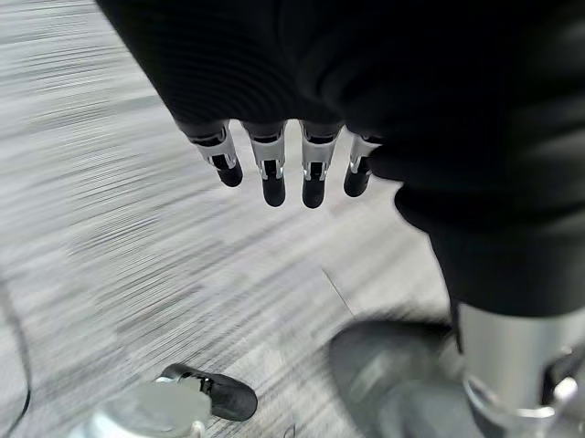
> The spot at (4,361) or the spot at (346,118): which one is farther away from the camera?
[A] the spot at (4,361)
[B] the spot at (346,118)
A
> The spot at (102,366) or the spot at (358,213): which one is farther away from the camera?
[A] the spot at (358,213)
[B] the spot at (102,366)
A
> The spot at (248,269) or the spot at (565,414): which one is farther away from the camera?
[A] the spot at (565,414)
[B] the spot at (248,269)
B
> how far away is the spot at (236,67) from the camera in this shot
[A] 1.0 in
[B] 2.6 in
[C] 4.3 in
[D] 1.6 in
B
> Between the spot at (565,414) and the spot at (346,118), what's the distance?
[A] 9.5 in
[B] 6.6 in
A
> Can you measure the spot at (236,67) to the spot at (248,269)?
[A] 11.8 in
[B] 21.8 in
B
